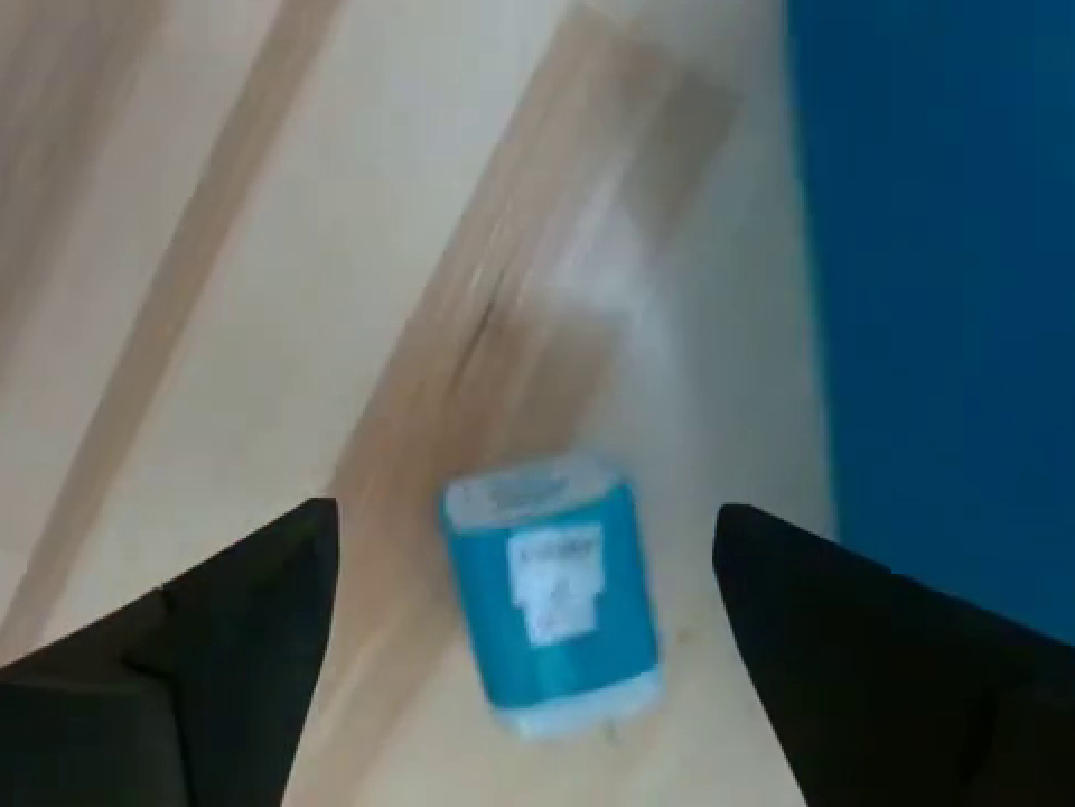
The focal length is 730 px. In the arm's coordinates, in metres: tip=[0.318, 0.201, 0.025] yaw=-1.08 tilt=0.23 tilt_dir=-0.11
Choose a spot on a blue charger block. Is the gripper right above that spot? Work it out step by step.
Blue charger block: pixel (538, 518)
Going straight down, the gripper lands at: (519, 514)
Offset right in the image ~ 0.003 m
Offset up in the image ~ -0.001 m
Image right, in the arm's axes = (cos(yaw), sin(yaw)) = (cos(-1.08), sin(-1.08)) = (0.471, -0.882)
Image up, in the arm's axes = (-sin(yaw), cos(yaw)) = (0.882, 0.471)
Move = offset right * image right + offset up * image up = 0.003 * (0.471, -0.882) + (-0.001) * (0.882, 0.471) = (0.001, -0.003) m
New position = tip + move = (0.318, 0.201) + (0.001, -0.003) = (0.319, 0.198) m
Distance to move = sqrt(0.001**2 + (-0.003)**2) = 0.003 m
Lined up (within 0.02 m)? 0.003 < 0.02, so yes
